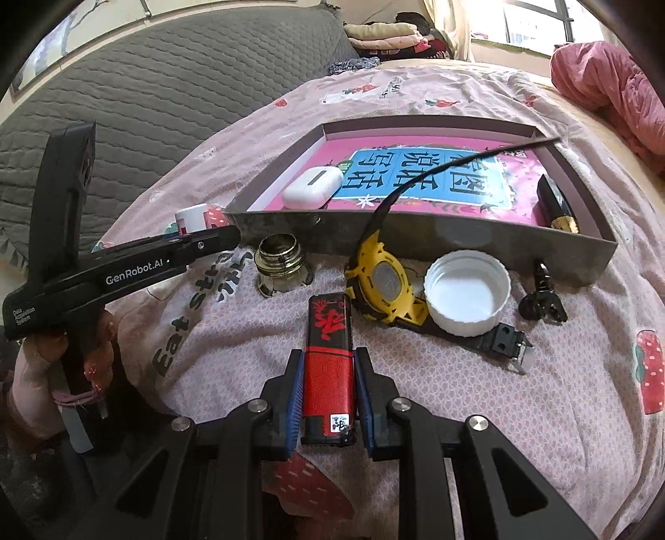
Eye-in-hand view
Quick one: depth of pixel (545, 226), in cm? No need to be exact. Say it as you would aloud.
Fourteen centimetres
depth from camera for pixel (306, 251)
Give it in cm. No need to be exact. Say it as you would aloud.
Twenty centimetres
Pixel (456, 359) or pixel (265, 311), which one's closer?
Pixel (456, 359)
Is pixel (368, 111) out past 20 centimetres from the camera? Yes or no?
Yes
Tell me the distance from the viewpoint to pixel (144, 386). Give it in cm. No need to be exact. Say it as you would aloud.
Seventeen centimetres
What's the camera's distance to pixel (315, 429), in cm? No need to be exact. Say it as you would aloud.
Nine centimetres
